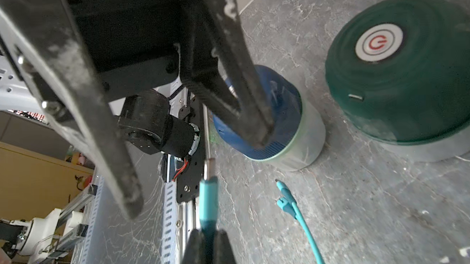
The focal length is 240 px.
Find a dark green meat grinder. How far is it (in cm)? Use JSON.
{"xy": [409, 66], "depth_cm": 13.8}
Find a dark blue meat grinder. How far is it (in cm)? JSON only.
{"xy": [283, 118], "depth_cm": 22.3}
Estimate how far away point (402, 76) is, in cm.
13.9
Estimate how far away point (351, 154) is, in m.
0.248
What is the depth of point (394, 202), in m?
0.206
